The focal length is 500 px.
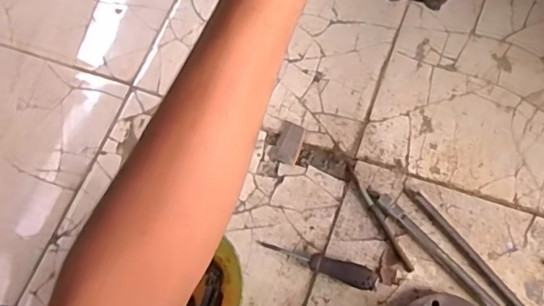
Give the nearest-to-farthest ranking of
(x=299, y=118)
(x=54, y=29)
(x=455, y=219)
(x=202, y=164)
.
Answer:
(x=202, y=164) → (x=455, y=219) → (x=299, y=118) → (x=54, y=29)

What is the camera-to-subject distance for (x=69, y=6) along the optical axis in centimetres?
87.2

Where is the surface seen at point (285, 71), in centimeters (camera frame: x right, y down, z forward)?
(2.2, -13.2, 80.8)

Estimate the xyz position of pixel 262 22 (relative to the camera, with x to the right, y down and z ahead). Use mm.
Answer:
(-5, -70, 268)

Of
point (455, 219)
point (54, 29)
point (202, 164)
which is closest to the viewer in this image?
point (202, 164)

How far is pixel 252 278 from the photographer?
70.8 cm

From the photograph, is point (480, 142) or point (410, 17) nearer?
point (480, 142)

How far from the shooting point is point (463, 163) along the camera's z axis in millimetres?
719

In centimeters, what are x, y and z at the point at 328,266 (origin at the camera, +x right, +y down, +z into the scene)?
(7.9, 15.8, 69.8)

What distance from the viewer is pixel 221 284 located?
703mm

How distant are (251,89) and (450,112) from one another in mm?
545

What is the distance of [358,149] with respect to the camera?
75.0 centimetres

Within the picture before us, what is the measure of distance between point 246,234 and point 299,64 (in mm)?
284

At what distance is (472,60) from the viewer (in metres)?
0.772

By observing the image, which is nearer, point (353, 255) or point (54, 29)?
point (353, 255)

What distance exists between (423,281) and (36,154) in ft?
2.058

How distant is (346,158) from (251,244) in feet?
0.619

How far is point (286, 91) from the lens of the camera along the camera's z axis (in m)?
0.802

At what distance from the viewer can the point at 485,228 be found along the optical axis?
26.88 inches

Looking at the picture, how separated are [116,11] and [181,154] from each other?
66.9cm

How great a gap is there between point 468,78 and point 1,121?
0.748 metres

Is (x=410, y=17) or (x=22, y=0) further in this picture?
(x=22, y=0)

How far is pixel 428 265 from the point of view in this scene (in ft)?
2.216
